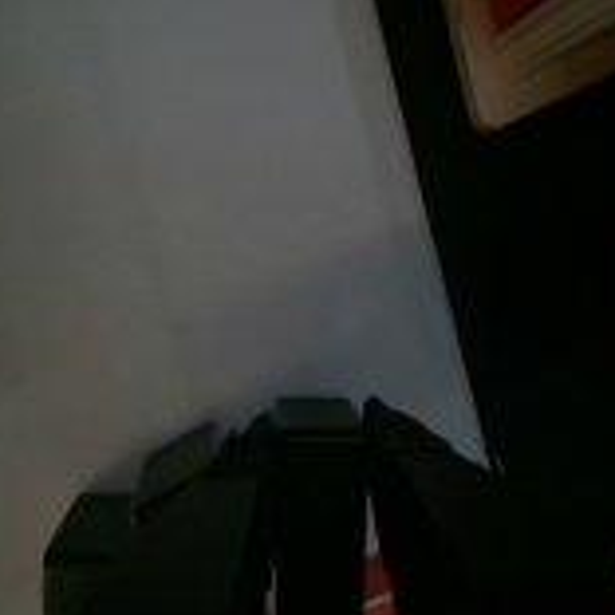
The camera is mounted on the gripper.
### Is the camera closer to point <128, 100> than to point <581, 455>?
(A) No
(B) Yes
B

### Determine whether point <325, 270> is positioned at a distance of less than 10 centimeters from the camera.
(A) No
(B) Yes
A

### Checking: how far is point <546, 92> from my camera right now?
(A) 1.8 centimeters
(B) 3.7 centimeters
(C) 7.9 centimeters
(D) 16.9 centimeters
D

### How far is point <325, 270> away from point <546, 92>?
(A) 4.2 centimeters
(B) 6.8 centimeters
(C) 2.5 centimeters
B

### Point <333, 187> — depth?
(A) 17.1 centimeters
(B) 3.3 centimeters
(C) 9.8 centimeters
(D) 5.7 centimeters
A

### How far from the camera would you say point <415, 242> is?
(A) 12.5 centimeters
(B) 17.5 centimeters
B

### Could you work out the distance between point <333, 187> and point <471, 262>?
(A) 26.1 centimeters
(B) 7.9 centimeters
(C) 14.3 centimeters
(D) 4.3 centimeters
D

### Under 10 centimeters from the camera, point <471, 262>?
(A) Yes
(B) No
B

